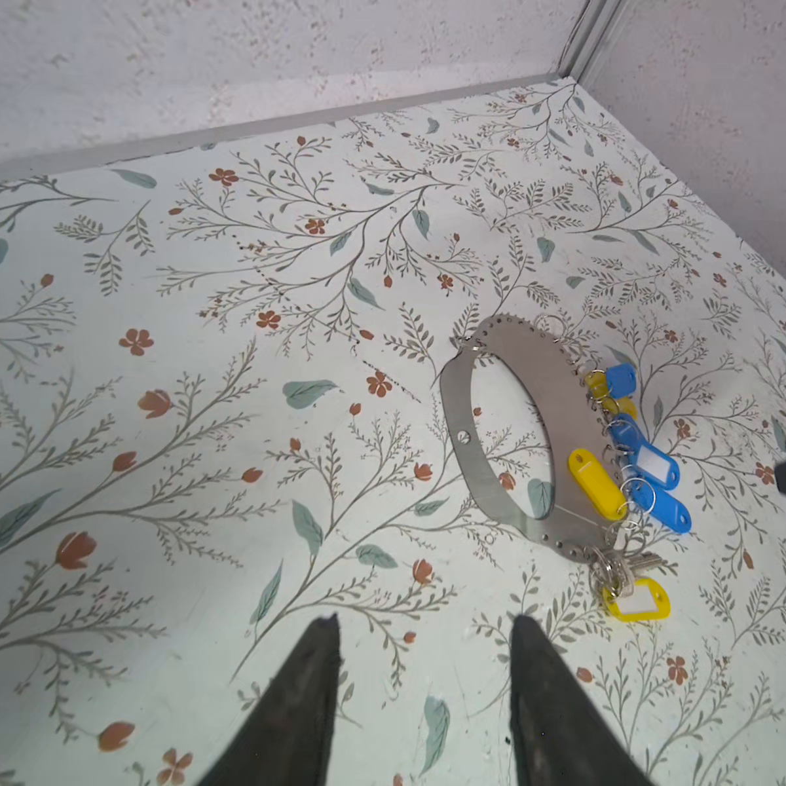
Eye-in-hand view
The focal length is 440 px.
Reading the image line by line, starting at the top like a page of text, which of the yellow tag at (645, 607) or the yellow key at (588, 473) comes earlier? The yellow key.
If you push the yellow tag at (645, 607) sideways from its right side, as seen from the camera, does it move away from the gripper or toward the gripper? Toward the gripper.
To slide the yellow tag at (645, 607) to the horizontal centre of the photo, which way should it move, left or right? Left.
